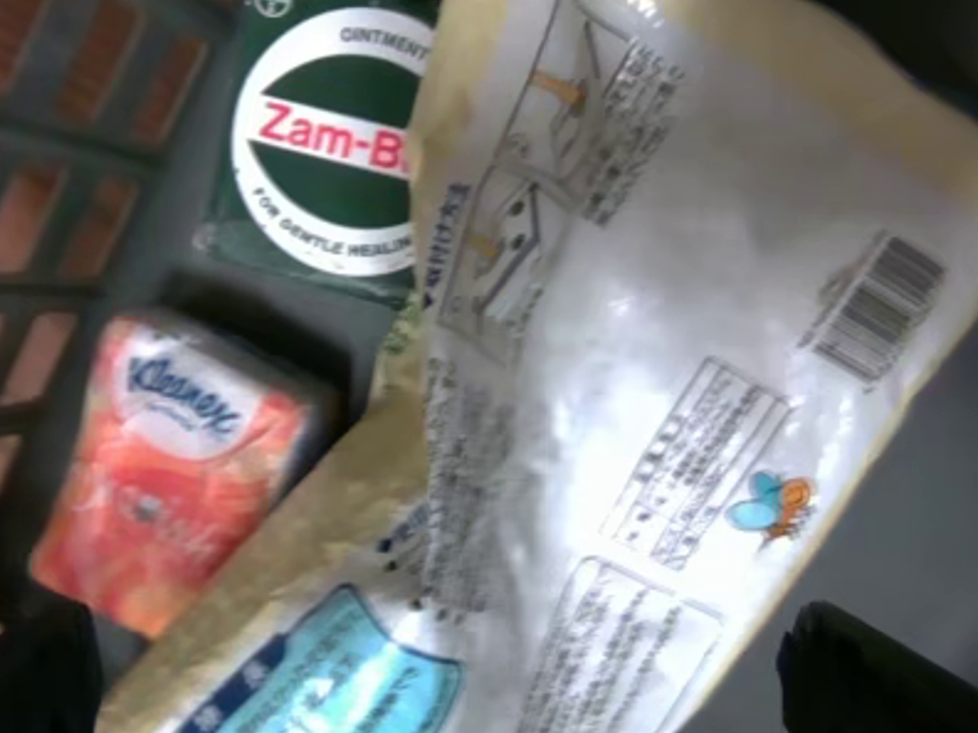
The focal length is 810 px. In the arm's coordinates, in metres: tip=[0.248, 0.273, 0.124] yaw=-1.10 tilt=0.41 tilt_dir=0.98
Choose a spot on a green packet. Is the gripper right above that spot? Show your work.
Green packet: at (309, 218)
Where the gripper would land: (480, 538)
Error right in the picture ≈ -0.044 m
Error up in the picture ≈ 0.057 m
Picture right, in the arm's axes = (cos(yaw), sin(yaw)) = (cos(-1.10), sin(-1.10)) = (0.454, -0.891)
Picture up, in the arm's axes = (-sin(yaw), cos(yaw)) = (0.891, 0.454)
Move = error right × picture right + error up × picture up = -0.044 × (0.454, -0.891) + 0.057 × (0.891, 0.454) = (0.031, 0.065) m
Goal = tip + move = (0.248, 0.273) + (0.031, 0.065) = (0.279, 0.338) m
Distance to move = √(0.031² + 0.065²) = 0.072 m
Lined up (within 0.02 m)? 0.072 ≥ 0.02, so no
